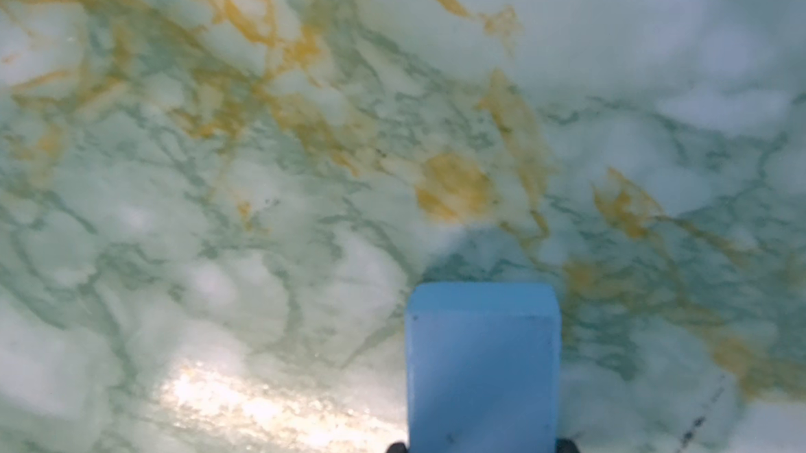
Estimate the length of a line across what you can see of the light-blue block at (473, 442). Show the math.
Physical span ≈ 2.7 cm
Endpoints: (409, 442), (555, 444)
Apparent span = sqrt((555 - 409)^2 + (444 - 442)^2) = 146 px
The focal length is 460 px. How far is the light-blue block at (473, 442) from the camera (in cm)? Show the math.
Distance from the camera = focal length * physical span / apparent span = 460 * 2.7 / 146 = 8.5 cm
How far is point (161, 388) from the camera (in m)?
0.108
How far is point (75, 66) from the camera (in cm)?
9.5
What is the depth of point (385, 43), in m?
0.091
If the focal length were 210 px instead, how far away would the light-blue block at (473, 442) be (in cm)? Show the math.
Distance from the camera = focal length * physical span / apparent span = 210 * 2.7 / 146 = 3.9 cm
